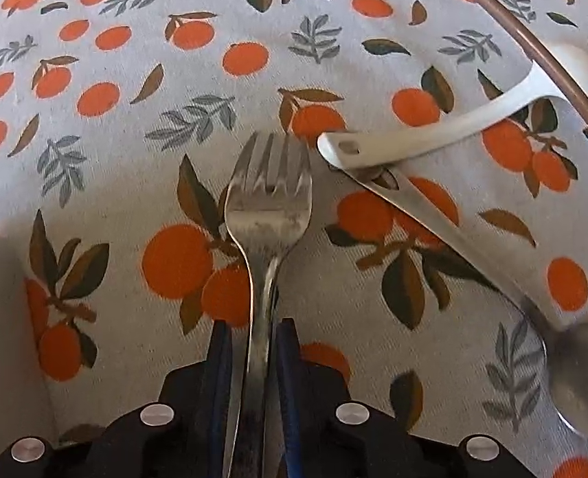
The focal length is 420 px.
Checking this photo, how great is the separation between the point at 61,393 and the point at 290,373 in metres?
0.086

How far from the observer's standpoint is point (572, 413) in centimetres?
11.0

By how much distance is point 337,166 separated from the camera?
147mm

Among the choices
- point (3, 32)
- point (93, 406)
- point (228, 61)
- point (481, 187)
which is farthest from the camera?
point (3, 32)

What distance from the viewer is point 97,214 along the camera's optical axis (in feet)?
0.489

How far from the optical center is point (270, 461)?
11.5 centimetres

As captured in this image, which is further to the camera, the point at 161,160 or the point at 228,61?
the point at 228,61

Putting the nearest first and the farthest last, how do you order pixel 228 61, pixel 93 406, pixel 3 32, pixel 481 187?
pixel 93 406 < pixel 481 187 < pixel 228 61 < pixel 3 32

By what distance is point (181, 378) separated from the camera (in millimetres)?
96

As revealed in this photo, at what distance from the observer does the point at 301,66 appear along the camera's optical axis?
0.176 metres

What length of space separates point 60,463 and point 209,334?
7.2 centimetres

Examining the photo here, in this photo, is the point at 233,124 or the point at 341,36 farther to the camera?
the point at 341,36

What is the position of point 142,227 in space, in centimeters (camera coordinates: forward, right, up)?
(14.7, -5.5, 0.4)

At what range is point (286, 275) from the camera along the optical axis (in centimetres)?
14.0

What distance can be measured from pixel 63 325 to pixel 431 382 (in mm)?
127

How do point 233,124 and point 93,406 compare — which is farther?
point 233,124

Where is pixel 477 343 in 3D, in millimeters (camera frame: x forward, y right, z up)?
(130, 62, -35)

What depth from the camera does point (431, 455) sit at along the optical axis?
74 mm

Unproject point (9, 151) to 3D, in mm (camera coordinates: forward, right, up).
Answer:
(163, -133, 41)

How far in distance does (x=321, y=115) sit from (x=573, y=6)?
0.216m

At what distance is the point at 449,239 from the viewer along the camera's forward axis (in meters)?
0.144

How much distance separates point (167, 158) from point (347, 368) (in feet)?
0.337

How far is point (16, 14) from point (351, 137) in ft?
0.798
